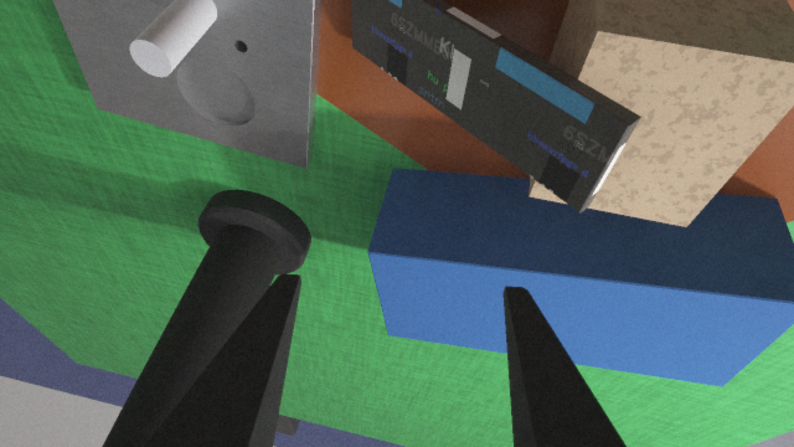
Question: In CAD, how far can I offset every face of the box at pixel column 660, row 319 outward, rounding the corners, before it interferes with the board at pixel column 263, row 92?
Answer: around 0.054 m

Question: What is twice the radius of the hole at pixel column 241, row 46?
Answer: around 0.007 m

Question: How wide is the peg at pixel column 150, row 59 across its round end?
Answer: around 0.018 m

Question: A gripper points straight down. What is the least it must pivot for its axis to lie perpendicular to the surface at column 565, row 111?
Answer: around 36°

